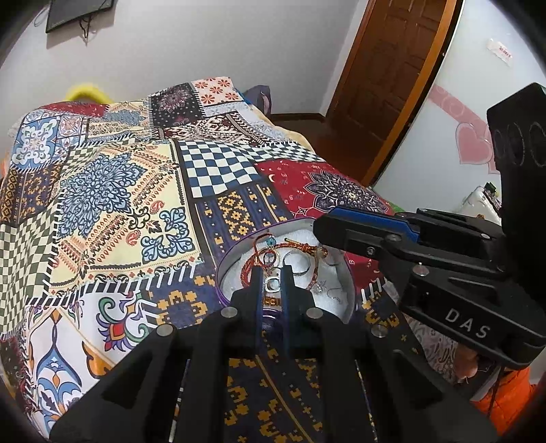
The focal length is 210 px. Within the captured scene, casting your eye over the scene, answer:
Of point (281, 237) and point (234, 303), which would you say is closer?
point (234, 303)

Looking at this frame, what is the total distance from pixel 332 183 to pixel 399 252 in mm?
197

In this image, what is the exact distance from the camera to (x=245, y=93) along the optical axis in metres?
1.209

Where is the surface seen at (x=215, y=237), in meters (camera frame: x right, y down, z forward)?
(-0.053, 0.016, 0.186)

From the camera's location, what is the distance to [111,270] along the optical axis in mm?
134

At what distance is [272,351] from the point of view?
0.429 ft

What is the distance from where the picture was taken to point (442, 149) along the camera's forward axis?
0.736 meters

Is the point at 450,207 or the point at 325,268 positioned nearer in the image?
the point at 325,268

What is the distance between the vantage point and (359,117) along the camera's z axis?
1.616 m

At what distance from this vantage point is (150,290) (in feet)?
0.467

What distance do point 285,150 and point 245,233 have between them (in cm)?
23.2

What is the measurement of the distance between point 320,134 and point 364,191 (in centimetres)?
174.8

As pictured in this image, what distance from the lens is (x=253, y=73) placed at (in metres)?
1.234

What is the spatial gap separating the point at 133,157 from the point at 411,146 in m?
1.166

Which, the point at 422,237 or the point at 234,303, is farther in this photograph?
the point at 422,237

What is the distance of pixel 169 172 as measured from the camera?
0.215m

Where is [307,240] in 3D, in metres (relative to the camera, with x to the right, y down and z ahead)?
(0.028, 0.017, 0.172)

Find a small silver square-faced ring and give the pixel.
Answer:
(272, 283)
